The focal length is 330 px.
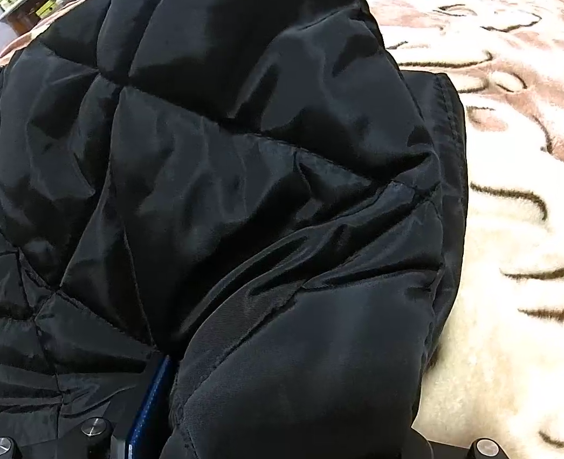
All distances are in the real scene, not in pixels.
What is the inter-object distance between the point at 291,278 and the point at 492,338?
12.0 centimetres

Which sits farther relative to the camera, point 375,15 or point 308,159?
point 375,15

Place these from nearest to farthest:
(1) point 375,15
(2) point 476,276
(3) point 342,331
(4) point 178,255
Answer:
1. (3) point 342,331
2. (4) point 178,255
3. (2) point 476,276
4. (1) point 375,15

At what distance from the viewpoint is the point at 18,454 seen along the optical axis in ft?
0.15

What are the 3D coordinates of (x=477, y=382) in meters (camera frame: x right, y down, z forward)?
(0.097, 0.067, 0.127)

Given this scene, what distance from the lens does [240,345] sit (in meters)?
0.08

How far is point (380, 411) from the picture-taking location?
0.220 ft

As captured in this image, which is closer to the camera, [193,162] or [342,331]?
[342,331]

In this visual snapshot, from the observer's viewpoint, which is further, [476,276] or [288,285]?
[476,276]

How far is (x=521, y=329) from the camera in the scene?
0.13 m

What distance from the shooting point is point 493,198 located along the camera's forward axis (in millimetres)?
175

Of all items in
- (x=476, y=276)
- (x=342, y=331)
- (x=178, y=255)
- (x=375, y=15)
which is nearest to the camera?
(x=342, y=331)

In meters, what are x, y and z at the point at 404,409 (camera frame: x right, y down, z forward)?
(0.031, 0.042, 0.069)

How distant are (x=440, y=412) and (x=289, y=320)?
0.341 ft

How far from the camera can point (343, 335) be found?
0.252 ft

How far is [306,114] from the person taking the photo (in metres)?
0.11

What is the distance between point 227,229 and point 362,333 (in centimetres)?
4.9

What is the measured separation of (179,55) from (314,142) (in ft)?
0.19

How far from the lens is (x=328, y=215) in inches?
3.88

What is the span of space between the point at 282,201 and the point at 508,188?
165mm

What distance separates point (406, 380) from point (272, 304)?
40mm

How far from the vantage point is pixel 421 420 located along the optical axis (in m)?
0.12

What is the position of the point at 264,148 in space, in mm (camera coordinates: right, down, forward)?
(-5, -27, 108)
